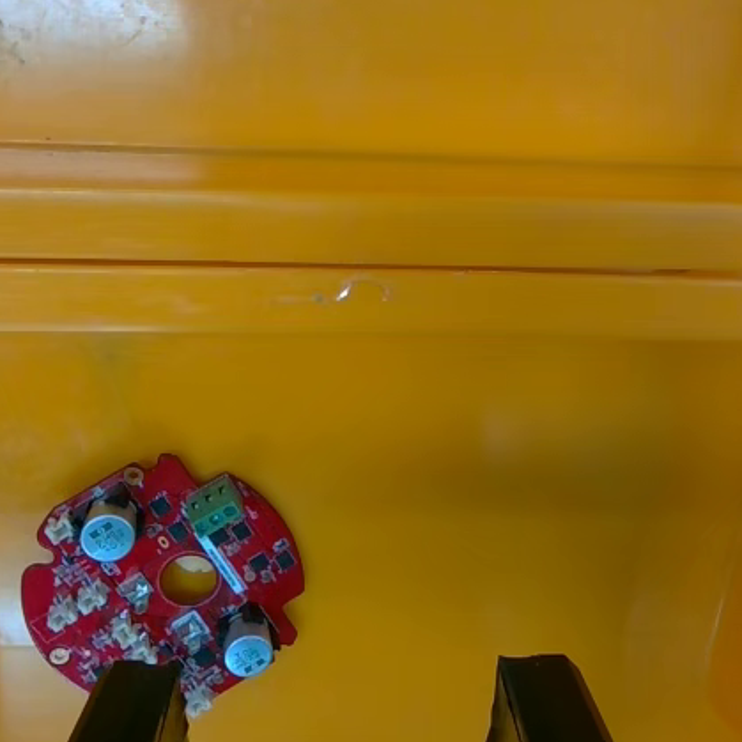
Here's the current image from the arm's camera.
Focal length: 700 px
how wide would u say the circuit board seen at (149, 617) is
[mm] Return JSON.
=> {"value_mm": 91}
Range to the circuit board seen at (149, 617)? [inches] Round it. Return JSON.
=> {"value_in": 9}
